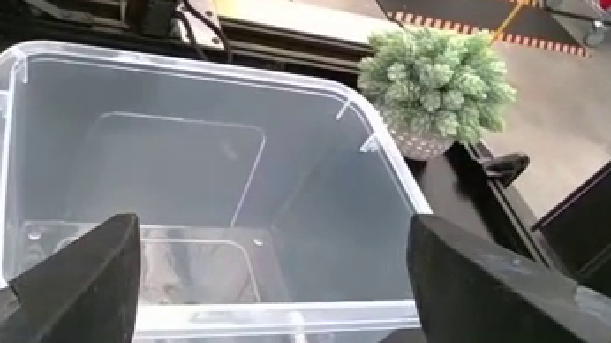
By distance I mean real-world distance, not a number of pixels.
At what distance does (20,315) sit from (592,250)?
1579 mm

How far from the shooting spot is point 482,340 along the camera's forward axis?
8.6cm

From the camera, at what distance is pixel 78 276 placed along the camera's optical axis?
75 mm

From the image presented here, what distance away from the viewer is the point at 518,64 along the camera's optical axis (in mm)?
3195

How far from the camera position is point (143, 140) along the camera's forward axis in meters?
0.381

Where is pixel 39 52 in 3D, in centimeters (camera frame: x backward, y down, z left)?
(-31.2, -7.0, 15.5)

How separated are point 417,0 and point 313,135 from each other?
3098mm

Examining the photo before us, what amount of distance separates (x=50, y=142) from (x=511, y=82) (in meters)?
2.928

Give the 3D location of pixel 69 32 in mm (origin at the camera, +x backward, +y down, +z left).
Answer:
(-560, -144, 244)

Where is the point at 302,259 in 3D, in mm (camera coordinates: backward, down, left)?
(-444, 66, 4)

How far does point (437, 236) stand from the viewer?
98 millimetres

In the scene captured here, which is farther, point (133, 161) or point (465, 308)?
point (133, 161)

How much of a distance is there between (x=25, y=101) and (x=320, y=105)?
19.8 cm

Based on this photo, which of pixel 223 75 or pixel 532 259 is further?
pixel 532 259

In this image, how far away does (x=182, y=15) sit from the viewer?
0.586 meters

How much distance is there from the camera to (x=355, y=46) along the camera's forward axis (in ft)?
2.537

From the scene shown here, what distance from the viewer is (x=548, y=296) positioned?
77mm

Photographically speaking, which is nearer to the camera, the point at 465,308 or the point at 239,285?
the point at 465,308

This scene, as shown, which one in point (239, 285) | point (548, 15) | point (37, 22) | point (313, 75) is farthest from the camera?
point (548, 15)

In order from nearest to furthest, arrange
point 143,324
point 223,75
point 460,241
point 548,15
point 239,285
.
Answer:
point 460,241 → point 143,324 → point 223,75 → point 239,285 → point 548,15

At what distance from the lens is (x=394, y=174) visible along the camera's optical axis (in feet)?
1.243

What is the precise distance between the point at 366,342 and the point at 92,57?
23.1cm

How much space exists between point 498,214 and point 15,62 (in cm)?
50.3
